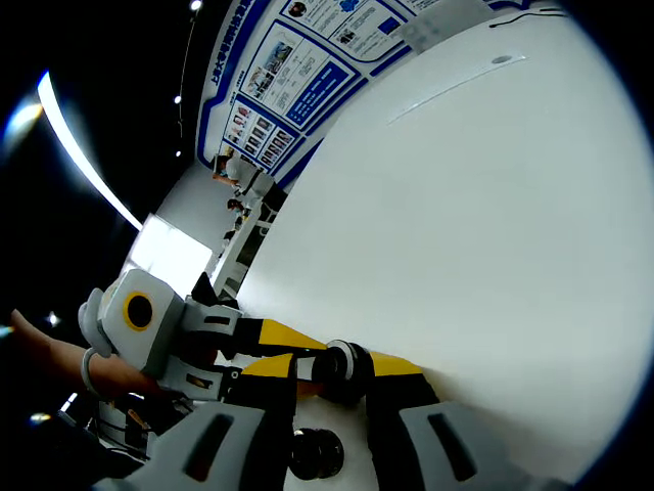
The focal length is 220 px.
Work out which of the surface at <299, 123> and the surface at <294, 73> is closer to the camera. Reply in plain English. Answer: The nearer one is the surface at <294, 73>.
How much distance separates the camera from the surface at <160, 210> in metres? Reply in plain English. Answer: Maybe 3.20 metres.
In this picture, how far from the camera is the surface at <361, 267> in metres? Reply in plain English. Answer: About 0.19 metres from the camera.
